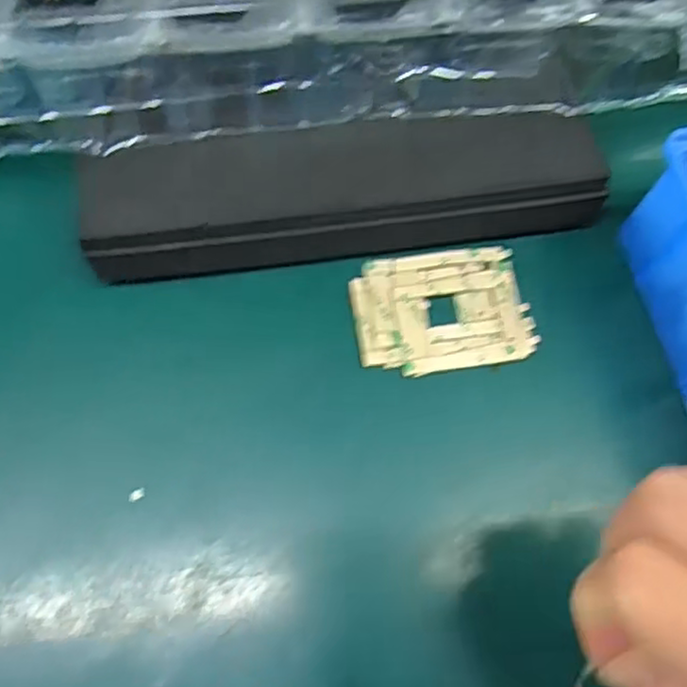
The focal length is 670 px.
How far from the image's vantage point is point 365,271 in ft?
0.96

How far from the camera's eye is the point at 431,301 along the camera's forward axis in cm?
28.9

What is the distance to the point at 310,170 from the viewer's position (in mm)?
278

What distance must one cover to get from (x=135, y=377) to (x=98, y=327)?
0.03 m

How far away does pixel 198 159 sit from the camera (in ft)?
0.91

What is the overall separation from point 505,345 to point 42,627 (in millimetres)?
207

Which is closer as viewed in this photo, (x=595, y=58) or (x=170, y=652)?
(x=170, y=652)

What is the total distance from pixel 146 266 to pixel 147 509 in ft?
0.32

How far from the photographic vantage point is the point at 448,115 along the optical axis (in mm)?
287

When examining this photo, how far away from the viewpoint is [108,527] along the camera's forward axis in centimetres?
25.6

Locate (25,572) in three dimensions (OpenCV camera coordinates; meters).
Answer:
(-0.118, 0.085, 0.249)

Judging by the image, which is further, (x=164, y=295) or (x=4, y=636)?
(x=164, y=295)

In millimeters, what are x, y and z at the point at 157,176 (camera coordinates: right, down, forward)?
(-75, -67, 272)

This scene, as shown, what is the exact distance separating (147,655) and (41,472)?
0.08 meters

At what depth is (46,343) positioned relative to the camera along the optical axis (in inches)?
10.88

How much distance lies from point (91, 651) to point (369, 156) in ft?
0.71

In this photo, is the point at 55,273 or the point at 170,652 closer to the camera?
the point at 170,652

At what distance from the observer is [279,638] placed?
24.3 centimetres

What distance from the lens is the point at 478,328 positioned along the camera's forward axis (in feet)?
0.94

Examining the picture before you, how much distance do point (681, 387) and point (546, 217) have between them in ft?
0.29

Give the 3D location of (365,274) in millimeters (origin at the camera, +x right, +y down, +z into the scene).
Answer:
(10, -30, 292)
